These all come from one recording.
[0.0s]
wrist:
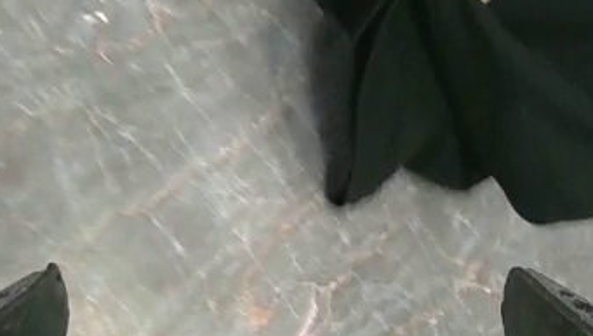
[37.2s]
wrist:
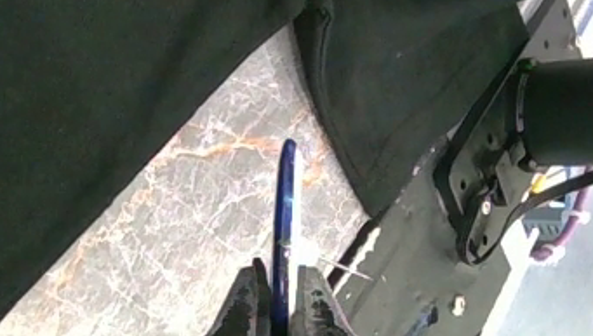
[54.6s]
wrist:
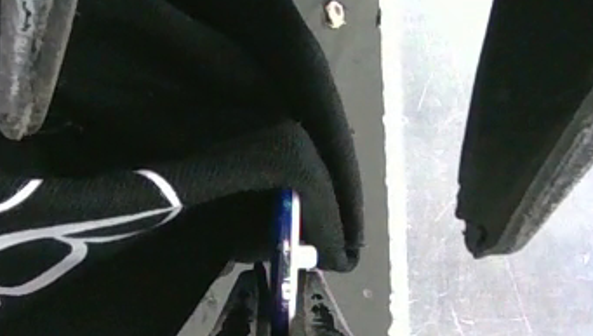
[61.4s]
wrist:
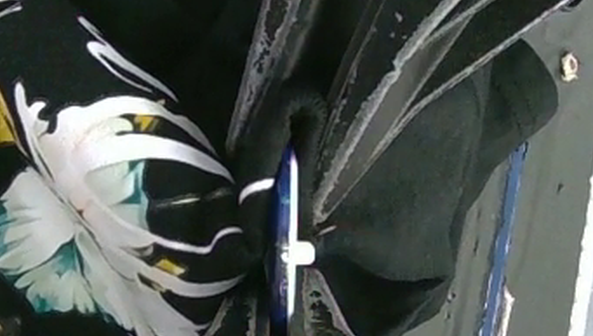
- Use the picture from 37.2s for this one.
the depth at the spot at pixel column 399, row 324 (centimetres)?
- Roughly 37 centimetres.
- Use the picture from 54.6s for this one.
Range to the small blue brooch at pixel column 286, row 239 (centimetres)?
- Roughly 12 centimetres.
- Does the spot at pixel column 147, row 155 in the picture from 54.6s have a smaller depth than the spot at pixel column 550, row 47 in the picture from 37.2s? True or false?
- True.
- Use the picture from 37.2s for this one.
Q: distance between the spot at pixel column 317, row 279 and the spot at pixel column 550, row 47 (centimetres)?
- Roughly 40 centimetres.
